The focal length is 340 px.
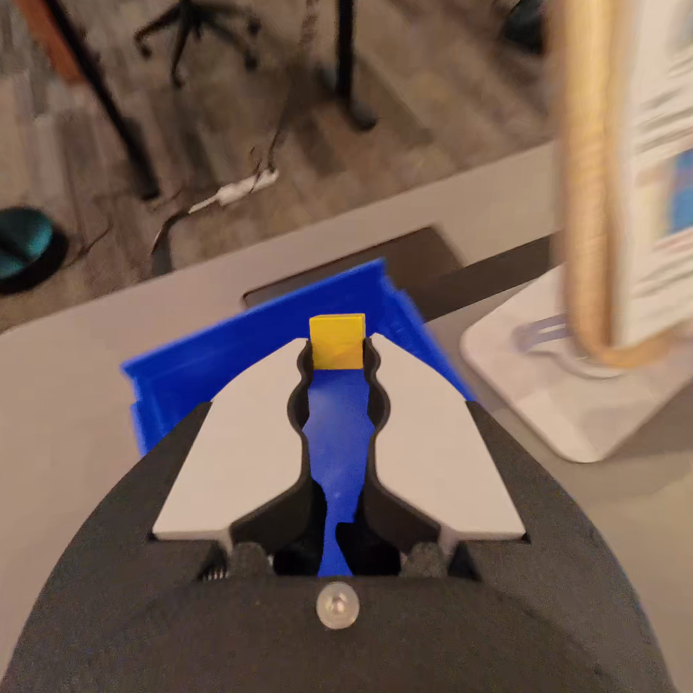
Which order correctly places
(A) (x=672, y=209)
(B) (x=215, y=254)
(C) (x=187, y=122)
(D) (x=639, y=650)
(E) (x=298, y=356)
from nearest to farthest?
1. (D) (x=639, y=650)
2. (E) (x=298, y=356)
3. (A) (x=672, y=209)
4. (B) (x=215, y=254)
5. (C) (x=187, y=122)

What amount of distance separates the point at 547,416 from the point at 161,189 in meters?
1.732

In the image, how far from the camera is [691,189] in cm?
15.6

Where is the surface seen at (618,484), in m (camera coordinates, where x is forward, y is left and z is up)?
(0.300, -0.239, -0.123)

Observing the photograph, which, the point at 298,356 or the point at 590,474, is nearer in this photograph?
the point at 298,356

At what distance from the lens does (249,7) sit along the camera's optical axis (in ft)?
7.411

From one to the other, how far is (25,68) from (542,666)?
3066 mm

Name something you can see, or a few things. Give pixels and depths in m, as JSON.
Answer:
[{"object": "grey table", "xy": [58, 404], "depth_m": 0.332}, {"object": "yellow cube", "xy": [337, 341], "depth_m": 0.136}, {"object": "blue box", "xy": [212, 360], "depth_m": 0.280}]

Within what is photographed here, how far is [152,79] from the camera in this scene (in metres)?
1.907

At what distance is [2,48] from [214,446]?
129.48 inches

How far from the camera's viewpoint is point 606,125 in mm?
137

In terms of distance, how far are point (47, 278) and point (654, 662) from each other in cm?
175.5

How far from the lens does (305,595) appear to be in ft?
0.155

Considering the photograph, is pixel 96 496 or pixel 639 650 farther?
pixel 96 496

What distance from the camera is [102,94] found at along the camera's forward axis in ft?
4.424

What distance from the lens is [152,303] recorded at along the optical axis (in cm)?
38.9

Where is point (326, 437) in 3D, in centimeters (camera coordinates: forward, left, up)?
(31.8, 1.9, -8.7)

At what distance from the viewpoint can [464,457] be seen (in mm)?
76
